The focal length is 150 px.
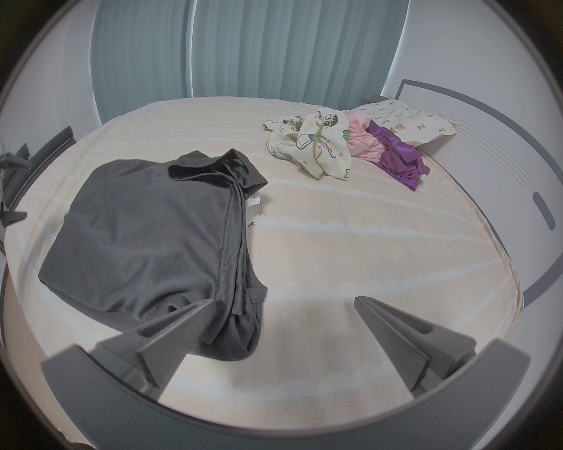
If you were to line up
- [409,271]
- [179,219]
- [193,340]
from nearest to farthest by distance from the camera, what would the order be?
[193,340], [179,219], [409,271]

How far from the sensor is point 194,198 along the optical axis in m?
0.14

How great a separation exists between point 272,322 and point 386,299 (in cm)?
11.6

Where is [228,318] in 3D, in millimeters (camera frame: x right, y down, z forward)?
(-36, 64, 92)

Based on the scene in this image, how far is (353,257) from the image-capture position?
0.15 meters

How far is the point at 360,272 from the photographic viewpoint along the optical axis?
0.14 meters

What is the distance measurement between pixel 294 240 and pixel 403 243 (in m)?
0.16

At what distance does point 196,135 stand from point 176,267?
347mm

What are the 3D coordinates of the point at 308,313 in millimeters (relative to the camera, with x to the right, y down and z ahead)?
(22, 73, 114)

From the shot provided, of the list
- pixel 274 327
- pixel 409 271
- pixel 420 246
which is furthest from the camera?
pixel 420 246

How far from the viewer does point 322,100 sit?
1.16m

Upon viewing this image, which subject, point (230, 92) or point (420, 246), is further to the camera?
point (230, 92)

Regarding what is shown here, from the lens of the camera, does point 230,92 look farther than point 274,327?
Yes

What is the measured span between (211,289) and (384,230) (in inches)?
8.65

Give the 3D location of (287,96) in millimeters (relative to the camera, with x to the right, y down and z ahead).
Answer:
(60, -1171, 1131)

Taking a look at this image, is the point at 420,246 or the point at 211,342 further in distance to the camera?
the point at 420,246

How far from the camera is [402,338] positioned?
0.144ft

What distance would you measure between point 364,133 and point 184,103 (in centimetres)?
101.2

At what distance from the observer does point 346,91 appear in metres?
1.08

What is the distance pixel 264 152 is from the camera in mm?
277

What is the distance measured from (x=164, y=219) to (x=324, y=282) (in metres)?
0.17

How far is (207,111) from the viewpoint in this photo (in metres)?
0.49

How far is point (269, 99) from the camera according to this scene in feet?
2.86
